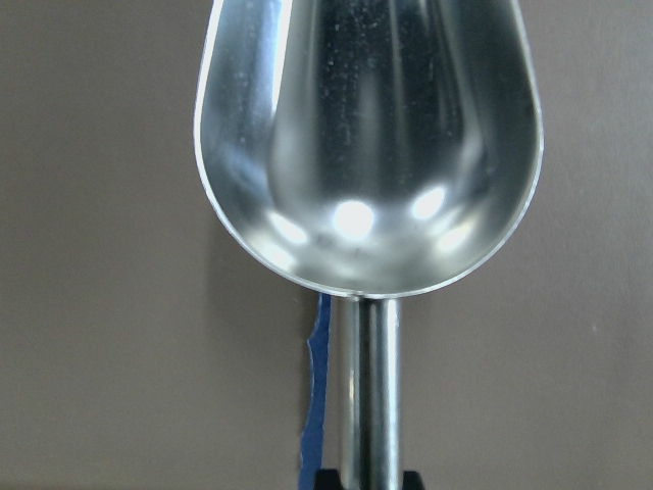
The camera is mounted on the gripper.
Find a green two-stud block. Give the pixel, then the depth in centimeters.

I can't see the green two-stud block here.

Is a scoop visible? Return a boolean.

True

